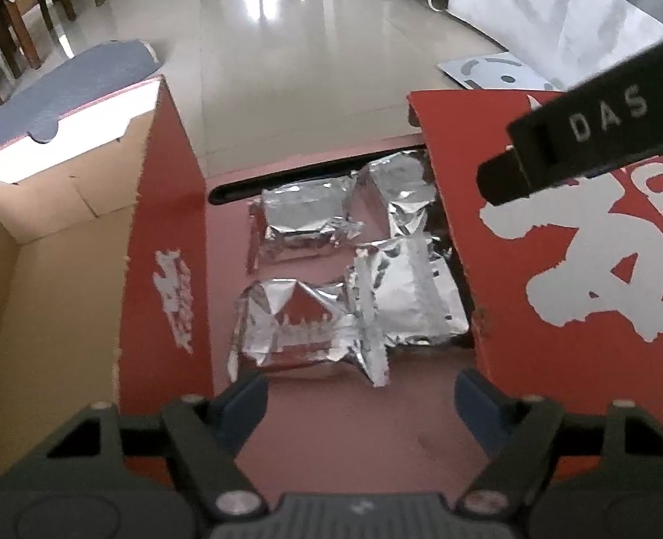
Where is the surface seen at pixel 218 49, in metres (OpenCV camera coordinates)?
(-0.362, -0.682, 1.147)

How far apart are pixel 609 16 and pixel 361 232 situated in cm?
78.6

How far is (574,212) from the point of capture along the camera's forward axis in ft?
0.84

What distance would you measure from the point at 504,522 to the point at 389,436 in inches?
7.20

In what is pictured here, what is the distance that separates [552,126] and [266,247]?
0.765 feet

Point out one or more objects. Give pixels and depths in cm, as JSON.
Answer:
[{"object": "open red shoebox", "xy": [165, 252], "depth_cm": 22.5}]

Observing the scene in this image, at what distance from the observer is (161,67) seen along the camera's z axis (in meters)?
1.13

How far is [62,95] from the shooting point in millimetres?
937

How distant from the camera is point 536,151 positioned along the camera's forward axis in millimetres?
84

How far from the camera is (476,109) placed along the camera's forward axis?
329 mm

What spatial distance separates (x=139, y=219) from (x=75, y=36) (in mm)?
2201

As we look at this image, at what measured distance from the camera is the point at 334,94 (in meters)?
0.91

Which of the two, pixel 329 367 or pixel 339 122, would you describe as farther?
pixel 339 122

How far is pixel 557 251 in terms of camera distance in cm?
23.9

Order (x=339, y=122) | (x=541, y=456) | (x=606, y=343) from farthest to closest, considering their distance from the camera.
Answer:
1. (x=339, y=122)
2. (x=606, y=343)
3. (x=541, y=456)

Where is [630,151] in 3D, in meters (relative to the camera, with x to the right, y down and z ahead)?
(0.057, -0.023, 0.063)

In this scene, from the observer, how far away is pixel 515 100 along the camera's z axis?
33.4 cm

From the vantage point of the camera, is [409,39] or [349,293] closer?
[349,293]
